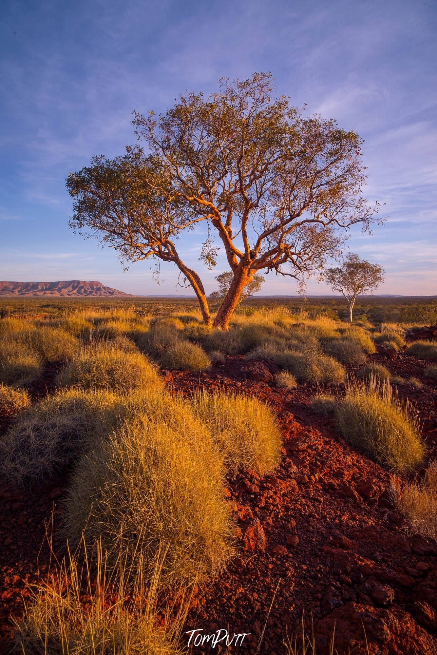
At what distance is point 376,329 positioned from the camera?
1744 cm

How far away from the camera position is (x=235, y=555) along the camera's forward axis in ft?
7.84

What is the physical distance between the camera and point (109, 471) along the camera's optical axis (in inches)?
104

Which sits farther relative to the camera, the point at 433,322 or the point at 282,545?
the point at 433,322

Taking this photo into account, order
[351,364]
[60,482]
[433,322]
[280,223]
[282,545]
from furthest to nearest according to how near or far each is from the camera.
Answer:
[433,322]
[280,223]
[351,364]
[60,482]
[282,545]

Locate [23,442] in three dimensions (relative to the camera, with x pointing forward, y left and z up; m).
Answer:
(3.39, 2.06, -1.22)

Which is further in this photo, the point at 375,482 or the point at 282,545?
the point at 375,482

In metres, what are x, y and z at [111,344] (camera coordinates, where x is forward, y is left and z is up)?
(7.33, 2.45, -0.38)

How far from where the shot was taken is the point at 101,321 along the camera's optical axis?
1142 centimetres

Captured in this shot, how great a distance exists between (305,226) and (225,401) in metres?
9.45

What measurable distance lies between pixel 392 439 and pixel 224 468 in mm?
2483

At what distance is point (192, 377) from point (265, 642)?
4.86 m

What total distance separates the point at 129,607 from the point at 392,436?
374 cm

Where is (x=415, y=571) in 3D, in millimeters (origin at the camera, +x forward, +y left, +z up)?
(2191, -1346, -1670)

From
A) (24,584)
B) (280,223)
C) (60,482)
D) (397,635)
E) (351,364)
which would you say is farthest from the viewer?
(280,223)

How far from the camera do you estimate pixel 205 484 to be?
101 inches

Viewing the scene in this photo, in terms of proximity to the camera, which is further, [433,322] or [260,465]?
[433,322]

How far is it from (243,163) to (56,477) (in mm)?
9826

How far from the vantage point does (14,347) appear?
6.59 m

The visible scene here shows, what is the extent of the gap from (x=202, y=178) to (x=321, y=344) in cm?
650

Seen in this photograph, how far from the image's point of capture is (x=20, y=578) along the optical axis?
2.09 meters

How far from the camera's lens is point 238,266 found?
1137 cm

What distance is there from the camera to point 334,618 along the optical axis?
6.20ft
